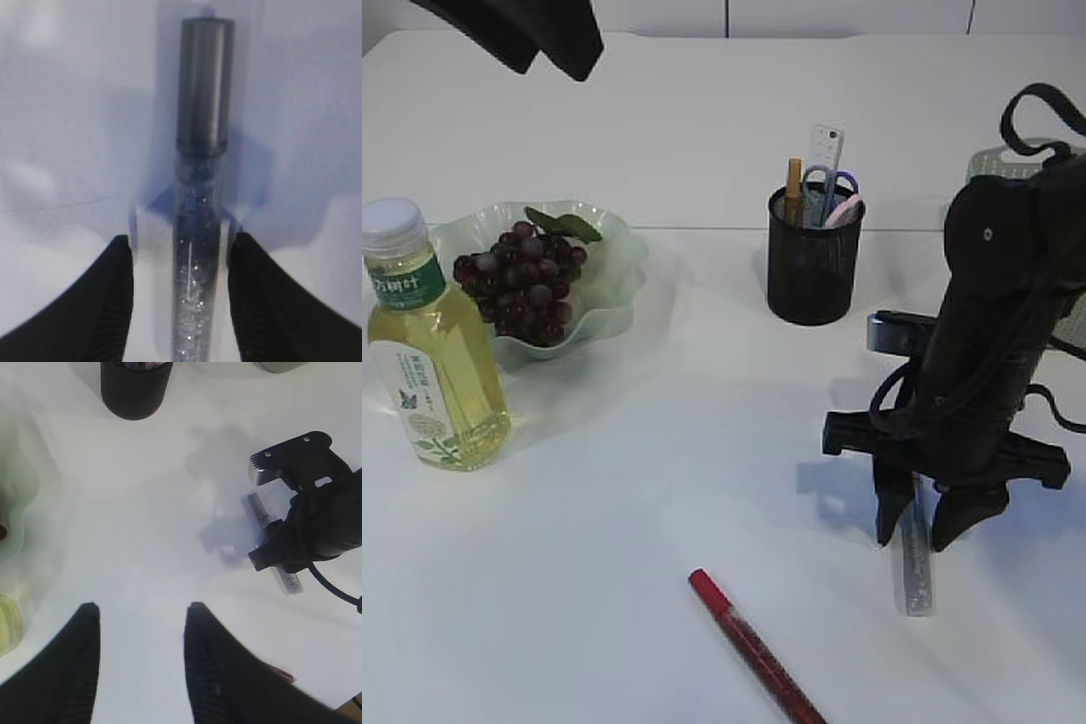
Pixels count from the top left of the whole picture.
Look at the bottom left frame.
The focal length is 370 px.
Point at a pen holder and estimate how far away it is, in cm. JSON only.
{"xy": [136, 388], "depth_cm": 39.9}
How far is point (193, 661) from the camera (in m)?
0.106
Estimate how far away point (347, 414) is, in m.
0.494
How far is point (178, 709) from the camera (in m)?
0.414
